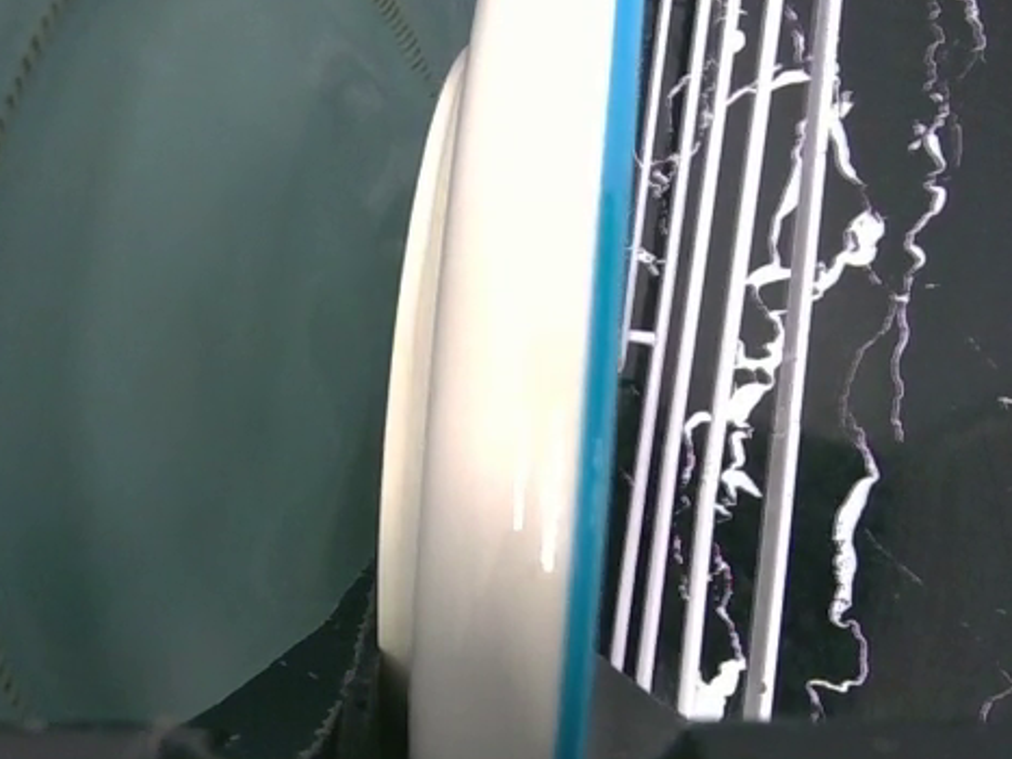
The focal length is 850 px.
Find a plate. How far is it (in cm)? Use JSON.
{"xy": [527, 309], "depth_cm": 6.7}
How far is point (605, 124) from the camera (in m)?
0.068
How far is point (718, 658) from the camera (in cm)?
26.5
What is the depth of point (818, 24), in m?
0.301
